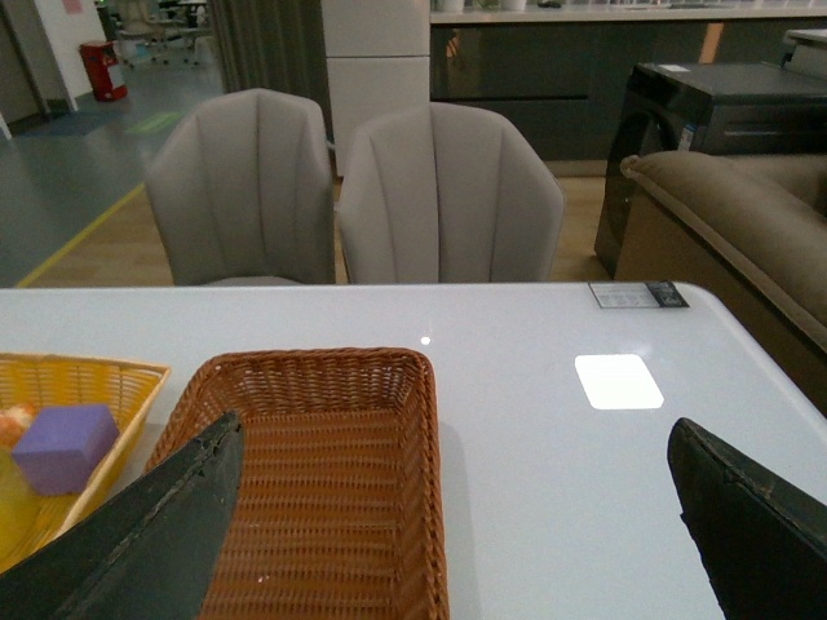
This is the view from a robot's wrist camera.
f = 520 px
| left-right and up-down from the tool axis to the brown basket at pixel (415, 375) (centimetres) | left 0.8 / down 24.8 |
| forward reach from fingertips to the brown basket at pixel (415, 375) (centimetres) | 35.3 |
